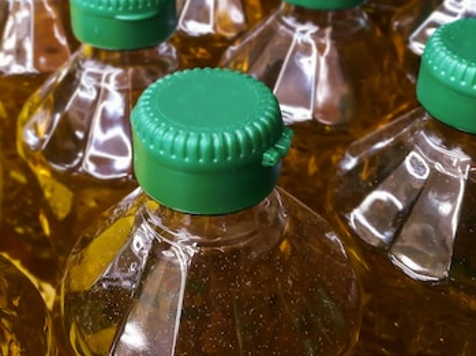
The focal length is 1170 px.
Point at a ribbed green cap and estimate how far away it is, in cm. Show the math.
Pixel: (209, 141)
Endpoints: (134, 139), (289, 143)
Size in pixels = sqrt((289 - 134)^2 + (143 - 139)^2) = 155 px
Real size ≈ 3.5 cm
Depth = focal length * real size / size in pixels = 1170 * 3.5 / 155 = 26.4 cm
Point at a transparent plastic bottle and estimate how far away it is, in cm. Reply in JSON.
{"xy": [323, 56], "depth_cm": 36.2}
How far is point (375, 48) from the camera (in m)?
0.37
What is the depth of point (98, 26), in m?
0.33
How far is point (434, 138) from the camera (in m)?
0.31
